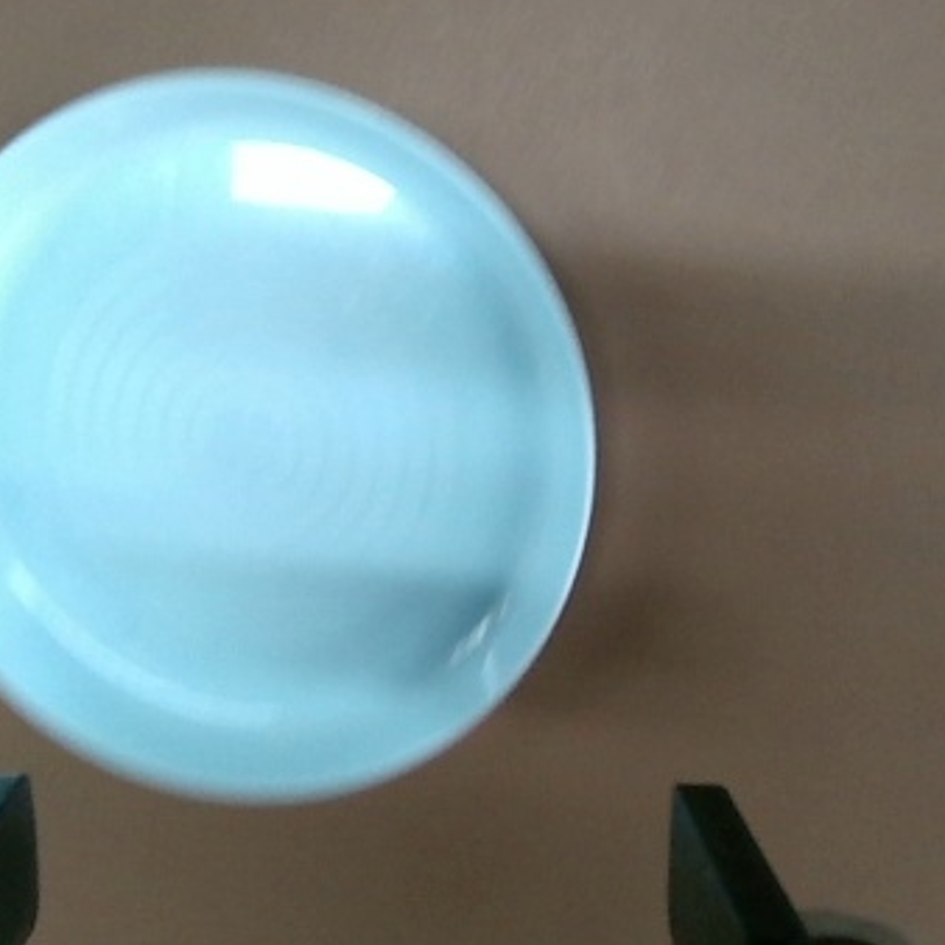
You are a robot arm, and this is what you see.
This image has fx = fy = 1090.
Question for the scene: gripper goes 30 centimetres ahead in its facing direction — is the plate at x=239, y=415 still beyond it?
Nope.
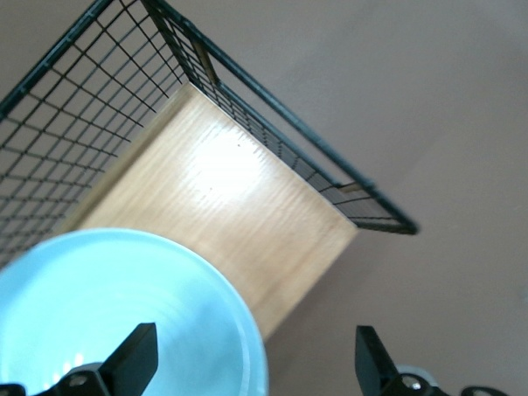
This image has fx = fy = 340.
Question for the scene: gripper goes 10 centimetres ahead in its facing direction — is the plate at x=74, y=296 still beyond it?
Nope.
